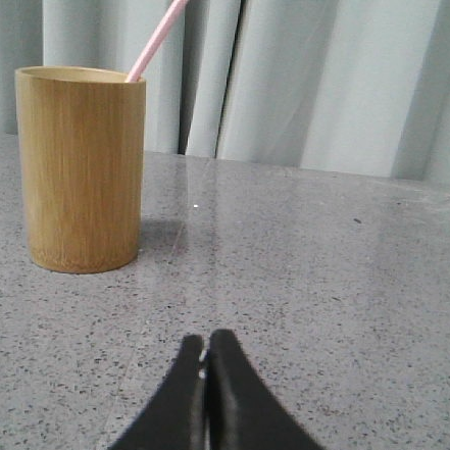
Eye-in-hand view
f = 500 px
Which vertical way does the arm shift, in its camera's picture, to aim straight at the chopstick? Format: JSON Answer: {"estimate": "up"}
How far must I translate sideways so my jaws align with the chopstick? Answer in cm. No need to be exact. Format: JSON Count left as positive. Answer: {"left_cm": 4}
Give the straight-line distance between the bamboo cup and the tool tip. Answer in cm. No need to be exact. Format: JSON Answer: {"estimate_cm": 22}
